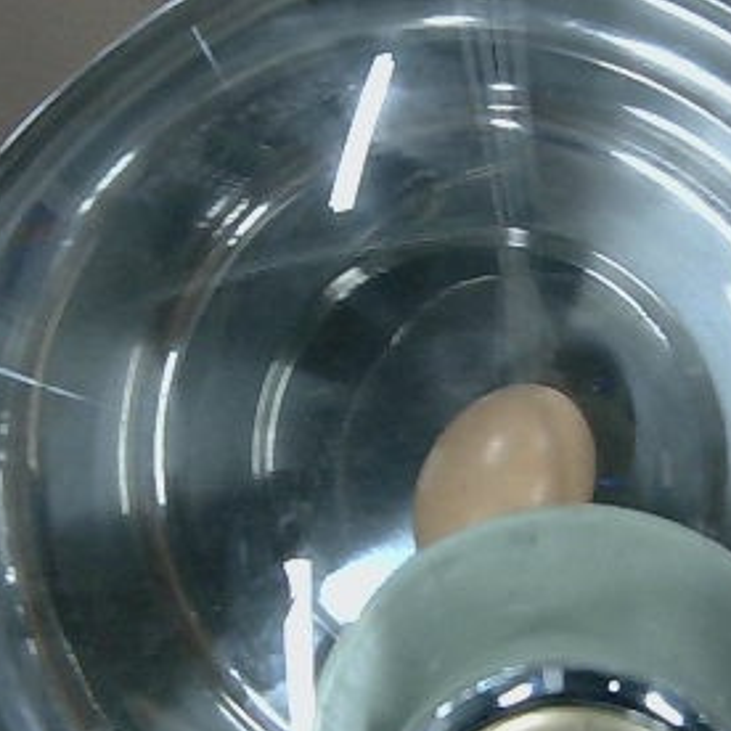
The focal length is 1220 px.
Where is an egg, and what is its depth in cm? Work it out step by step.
Position in the image: (515, 451)
Opposite edges: (416, 480), (589, 432)
Size in pixels = √((589 − 416)² + (480 − 432)²) = 180 px
Actual size ≈ 4.7 cm
Depth = focal length × actual size / size in pixels = 1220 × 4.7 / 180 = 31.9 cm
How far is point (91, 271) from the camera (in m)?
0.224
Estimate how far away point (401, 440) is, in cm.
31.7
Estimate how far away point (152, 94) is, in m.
0.206
